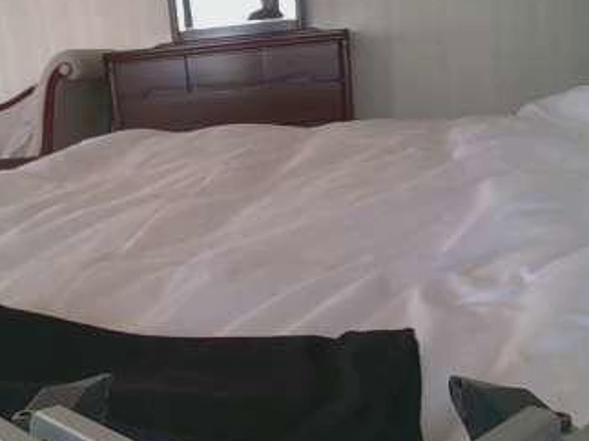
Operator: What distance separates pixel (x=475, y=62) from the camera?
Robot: 143.6 in
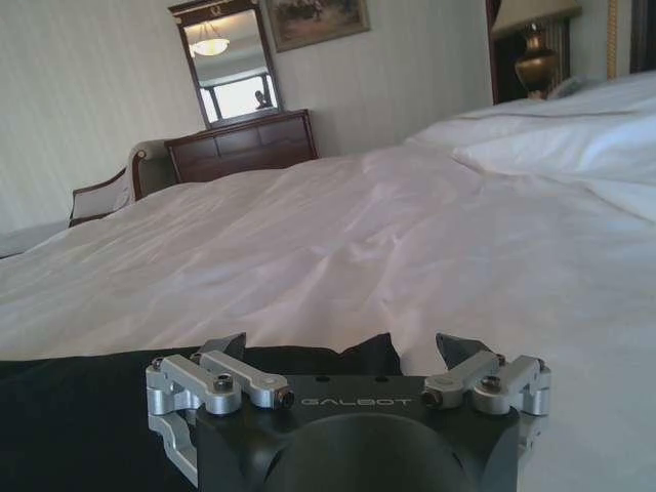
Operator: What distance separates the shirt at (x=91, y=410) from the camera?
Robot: 11.1 in
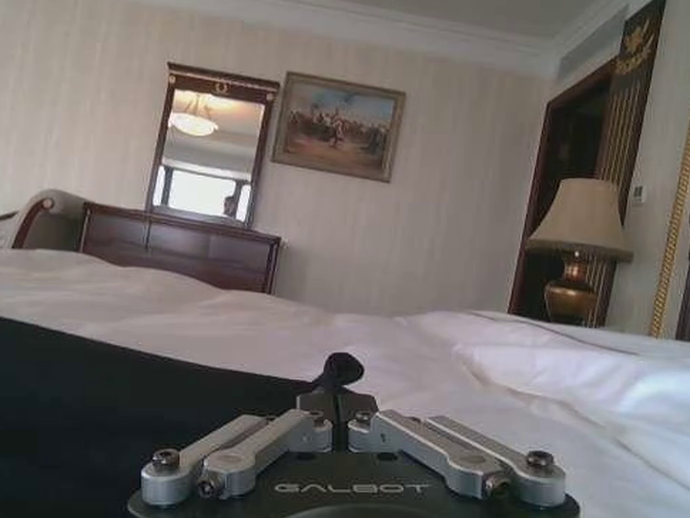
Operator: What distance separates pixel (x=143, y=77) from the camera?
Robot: 144.0 in
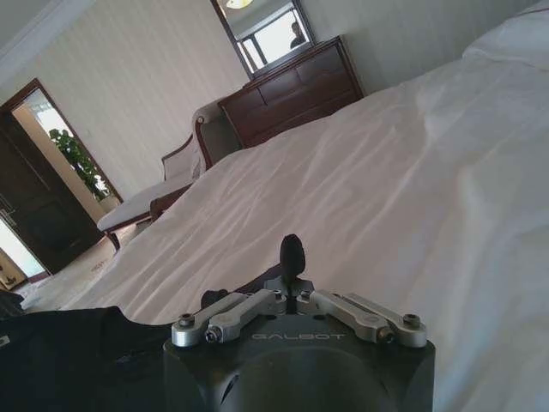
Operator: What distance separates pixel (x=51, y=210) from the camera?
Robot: 174.9 in
